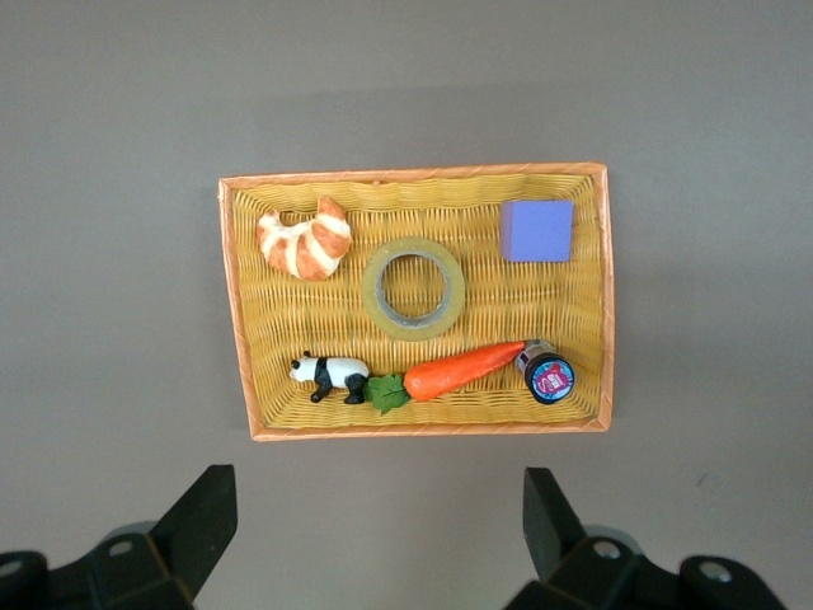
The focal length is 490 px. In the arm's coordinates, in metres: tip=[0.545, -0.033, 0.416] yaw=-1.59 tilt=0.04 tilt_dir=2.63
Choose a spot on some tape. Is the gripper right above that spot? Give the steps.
Tape: pixel (402, 327)
Where the gripper would land: (408, 325)
Error right in the picture ≈ -0.007 m
Error up in the picture ≈ -0.001 m
Picture right, in the arm's axes = (cos(yaw), sin(yaw)) = (cos(-1.59), sin(-1.59)) = (-0.019, -1.000)
Picture up, in the arm's axes = (-sin(yaw), cos(yaw)) = (1.000, -0.019)
Move = error right · picture right + error up · picture up = -0.007 · (-0.019, -1.000) + (-0.001) · (1.000, -0.019) = (-0.001, 0.007) m
New position = tip + move = (0.545, -0.033) + (-0.001, 0.007) = (0.544, -0.026) m
Distance to move = √((-0.001)² + 0.007²) = 0.007 m
Lined up (within 0.02 m)? 0.007 < 0.02, so yes
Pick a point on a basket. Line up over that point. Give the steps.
Basket: pixel (560, 304)
Where the gripper would land: (408, 325)
Error right in the picture ≈ 0.174 m
Error up in the picture ≈ 0.016 m
Picture right, in the arm's axes = (cos(yaw), sin(yaw)) = (cos(-1.59), sin(-1.59)) = (-0.019, -1.000)
Picture up, in the arm's axes = (-sin(yaw), cos(yaw)) = (1.000, -0.019)
Move = error right · picture right + error up · picture up = 0.174 · (-0.019, -1.000) + 0.016 · (1.000, -0.019) = (0.013, -0.174) m
New position = tip + move = (0.545, -0.033) + (0.013, -0.174) = (0.558, -0.207) m
Distance to move = √(0.013² + (-0.174)²) = 0.174 m
Lined up already (within 0.02 m)? 0.174 ≥ 0.02, so no
